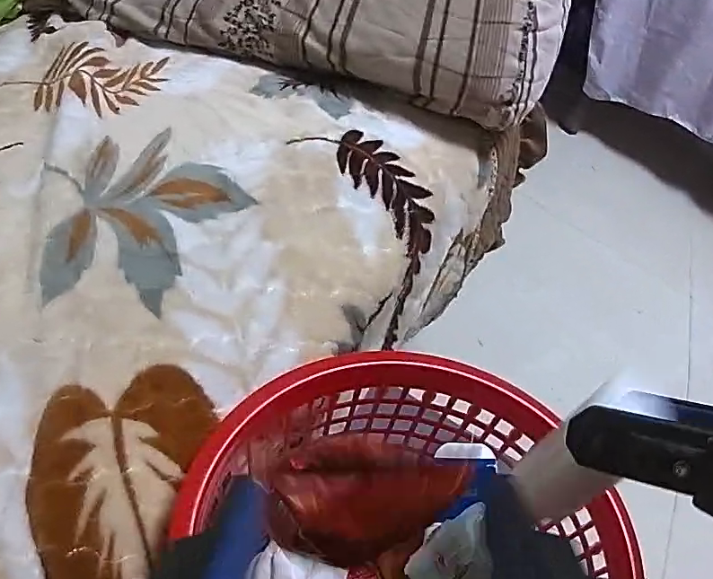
- Distance from the crumpled reddish-brown wrapper at x=368, y=503 to the leaf-patterned blanket at x=63, y=251 in inches? Digits only.
= 8.3
- What's the camera's distance to point x=353, y=428 in inches? Digits only.
= 10.9
- Compute the norm of the vector from the cup at x=561, y=480 to point x=353, y=428. (Unit: inches) Digits only.
= 5.4
- Find the distance between the leaf-patterned blanket at x=63, y=251 and the camera. (Unit: inches) Digits only.
= 10.7
- Where along the depth axis is the cup at x=561, y=480, counting from the camera in inches? Digits only.
= 6.2
- Ranking the crumpled reddish-brown wrapper at x=368, y=503 and point x=162, y=153 by distance from the camera, which comes out farther?
= point x=162, y=153
- How far away from the viewer does point x=347, y=426 sit in inches? Digits only.
= 10.9
